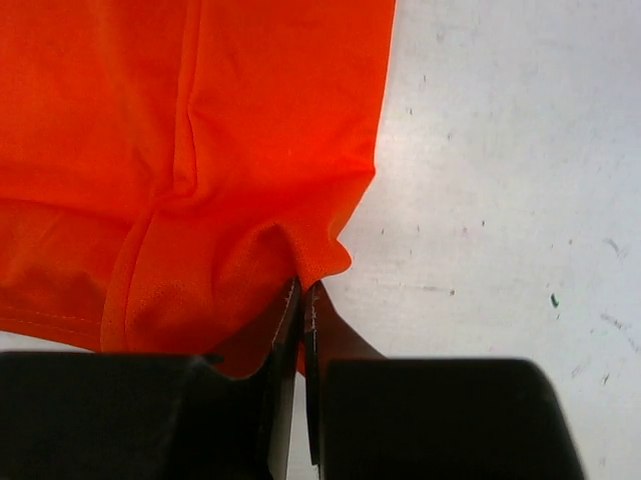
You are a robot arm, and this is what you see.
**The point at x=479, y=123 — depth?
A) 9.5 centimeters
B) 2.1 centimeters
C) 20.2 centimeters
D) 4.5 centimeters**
C

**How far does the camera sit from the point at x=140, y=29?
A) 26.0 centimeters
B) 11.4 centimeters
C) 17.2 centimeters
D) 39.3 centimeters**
C

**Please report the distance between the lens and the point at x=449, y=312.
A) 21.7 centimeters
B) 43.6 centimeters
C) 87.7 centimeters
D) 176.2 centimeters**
A

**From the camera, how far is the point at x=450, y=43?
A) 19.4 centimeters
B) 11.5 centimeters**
A

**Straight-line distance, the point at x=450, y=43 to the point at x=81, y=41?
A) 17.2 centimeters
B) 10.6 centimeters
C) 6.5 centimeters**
A

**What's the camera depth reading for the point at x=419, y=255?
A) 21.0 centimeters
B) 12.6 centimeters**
A

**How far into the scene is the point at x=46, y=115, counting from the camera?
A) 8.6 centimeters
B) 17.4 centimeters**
B

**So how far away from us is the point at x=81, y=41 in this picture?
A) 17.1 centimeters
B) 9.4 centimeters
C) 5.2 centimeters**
A

